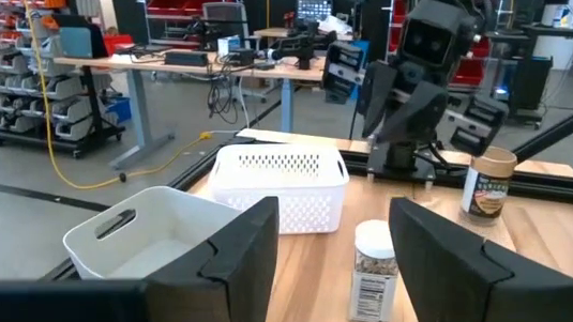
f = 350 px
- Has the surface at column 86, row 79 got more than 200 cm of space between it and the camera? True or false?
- true
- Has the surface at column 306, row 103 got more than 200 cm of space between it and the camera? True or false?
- true
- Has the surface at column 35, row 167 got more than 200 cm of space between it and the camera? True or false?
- true
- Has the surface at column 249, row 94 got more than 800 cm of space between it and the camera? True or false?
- false
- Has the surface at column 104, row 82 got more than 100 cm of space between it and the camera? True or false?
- true
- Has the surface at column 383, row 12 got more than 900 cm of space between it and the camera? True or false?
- false
